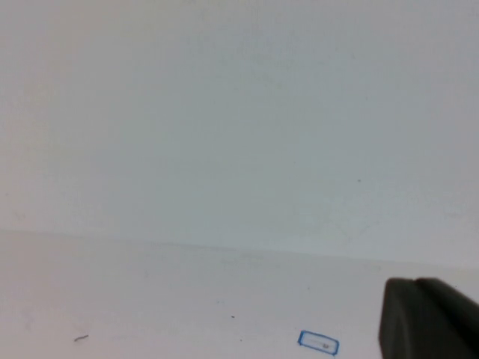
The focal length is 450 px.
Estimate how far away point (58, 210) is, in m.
0.559
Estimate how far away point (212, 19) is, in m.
0.466
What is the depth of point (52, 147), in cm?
52.7
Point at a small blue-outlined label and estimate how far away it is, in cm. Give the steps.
Position in the image: (318, 342)
Endpoints: (299, 336), (338, 348)
Size in pixels = sqrt((338 - 299)^2 + (348 - 336)^2) = 41 px
Real size: about 3.7 cm
Distance from the camera = focal length * real size / size in pixels = 450 * 3.7 / 41 = 40.6 cm
